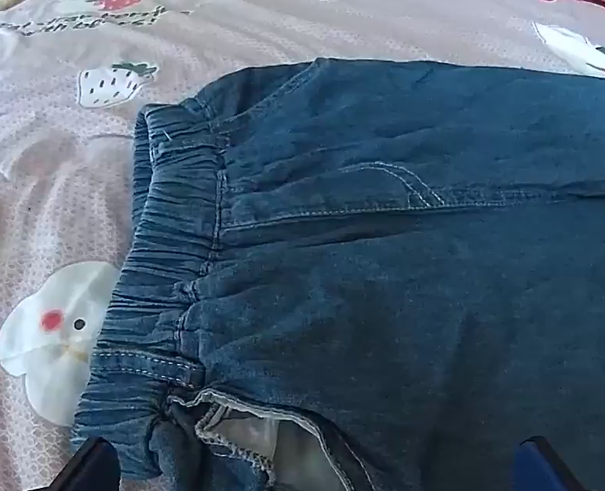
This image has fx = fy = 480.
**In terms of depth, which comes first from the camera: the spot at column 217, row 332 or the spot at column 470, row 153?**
the spot at column 217, row 332

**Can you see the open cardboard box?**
no

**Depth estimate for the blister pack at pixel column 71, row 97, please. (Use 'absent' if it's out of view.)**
absent

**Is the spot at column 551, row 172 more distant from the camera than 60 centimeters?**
no

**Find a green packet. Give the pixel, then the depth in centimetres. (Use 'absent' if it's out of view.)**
absent

